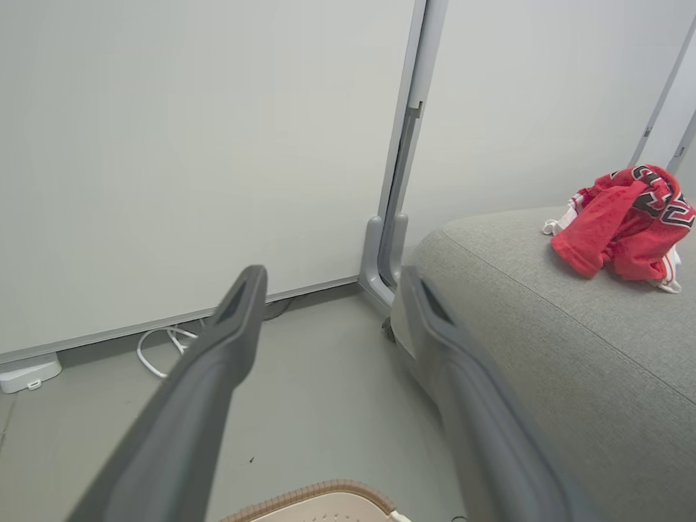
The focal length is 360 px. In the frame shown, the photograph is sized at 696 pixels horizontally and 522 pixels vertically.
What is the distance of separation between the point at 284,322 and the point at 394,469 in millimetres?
397

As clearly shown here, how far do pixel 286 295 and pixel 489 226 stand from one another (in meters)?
0.46

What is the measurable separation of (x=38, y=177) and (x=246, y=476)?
525 millimetres

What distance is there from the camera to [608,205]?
42.4 centimetres

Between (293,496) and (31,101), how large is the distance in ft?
1.90

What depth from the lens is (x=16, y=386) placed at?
591mm

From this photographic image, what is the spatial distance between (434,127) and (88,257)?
719 mm

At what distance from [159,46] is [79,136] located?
16.9 cm

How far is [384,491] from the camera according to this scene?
1.747 ft

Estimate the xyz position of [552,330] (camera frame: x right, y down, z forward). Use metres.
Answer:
(0.233, 0.079, 0.401)

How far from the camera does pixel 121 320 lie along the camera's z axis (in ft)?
2.11

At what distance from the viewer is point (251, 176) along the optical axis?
63.3cm

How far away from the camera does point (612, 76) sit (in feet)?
3.29

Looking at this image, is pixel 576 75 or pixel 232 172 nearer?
pixel 232 172

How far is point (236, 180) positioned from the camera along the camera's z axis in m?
0.62

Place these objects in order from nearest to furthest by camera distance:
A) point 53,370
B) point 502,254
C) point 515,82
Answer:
point 502,254 < point 53,370 < point 515,82

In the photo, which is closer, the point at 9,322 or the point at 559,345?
the point at 559,345

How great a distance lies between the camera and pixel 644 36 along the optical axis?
0.98 metres

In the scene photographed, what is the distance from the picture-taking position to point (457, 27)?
0.68 m

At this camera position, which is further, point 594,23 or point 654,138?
point 654,138

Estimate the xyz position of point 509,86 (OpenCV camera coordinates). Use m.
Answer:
(0.388, -0.419, 0.829)

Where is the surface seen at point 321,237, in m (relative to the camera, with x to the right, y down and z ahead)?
(-0.058, -0.053, 0.783)

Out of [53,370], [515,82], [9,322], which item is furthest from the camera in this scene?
[515,82]
